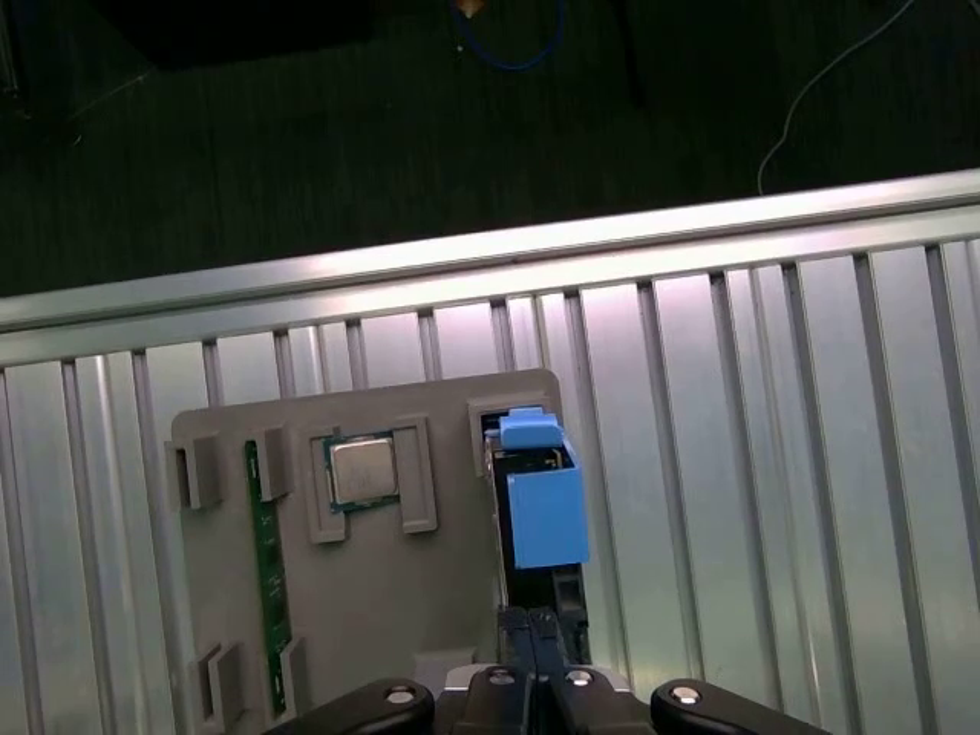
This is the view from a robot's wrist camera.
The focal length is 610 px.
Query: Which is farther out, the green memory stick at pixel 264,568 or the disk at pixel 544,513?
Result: the green memory stick
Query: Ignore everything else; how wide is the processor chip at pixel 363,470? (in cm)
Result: about 3 centimeters
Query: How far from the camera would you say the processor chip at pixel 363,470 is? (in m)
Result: about 0.31 meters
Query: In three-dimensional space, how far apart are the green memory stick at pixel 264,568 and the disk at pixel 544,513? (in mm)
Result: about 194 millimeters
